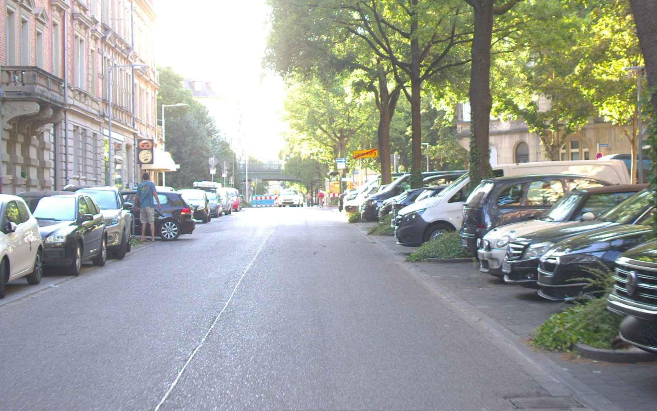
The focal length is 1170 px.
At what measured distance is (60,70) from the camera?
145 feet

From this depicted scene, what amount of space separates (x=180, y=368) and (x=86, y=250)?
11541 millimetres

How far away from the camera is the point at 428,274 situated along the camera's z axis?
65.9 feet

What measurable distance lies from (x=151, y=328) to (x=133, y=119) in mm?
49702

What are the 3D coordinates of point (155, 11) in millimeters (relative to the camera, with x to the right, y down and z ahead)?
(-10399, -11444, 71253)

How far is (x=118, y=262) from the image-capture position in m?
24.2

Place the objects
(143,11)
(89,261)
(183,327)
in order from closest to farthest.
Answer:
(183,327), (89,261), (143,11)

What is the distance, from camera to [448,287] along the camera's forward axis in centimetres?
1749

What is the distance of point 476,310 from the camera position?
47.1 feet

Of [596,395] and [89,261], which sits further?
[89,261]

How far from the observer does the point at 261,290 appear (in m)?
16.9

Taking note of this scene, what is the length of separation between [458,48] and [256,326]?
2824 centimetres

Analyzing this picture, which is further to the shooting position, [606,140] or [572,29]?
[606,140]

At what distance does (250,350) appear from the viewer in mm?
10886

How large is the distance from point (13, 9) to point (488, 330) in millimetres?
27987

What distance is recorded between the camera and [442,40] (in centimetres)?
3594

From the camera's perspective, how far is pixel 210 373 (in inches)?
378

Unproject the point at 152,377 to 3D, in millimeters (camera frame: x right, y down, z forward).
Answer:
(-1387, 1394, 9349)

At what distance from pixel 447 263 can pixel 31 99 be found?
19047 mm

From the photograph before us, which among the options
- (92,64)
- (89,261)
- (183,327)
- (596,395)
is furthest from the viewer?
(92,64)

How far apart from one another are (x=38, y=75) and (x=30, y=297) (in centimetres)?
2076

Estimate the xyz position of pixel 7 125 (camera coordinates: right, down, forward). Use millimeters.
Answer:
(-9857, -2333, 36215)

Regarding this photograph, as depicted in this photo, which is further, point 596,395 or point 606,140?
point 606,140
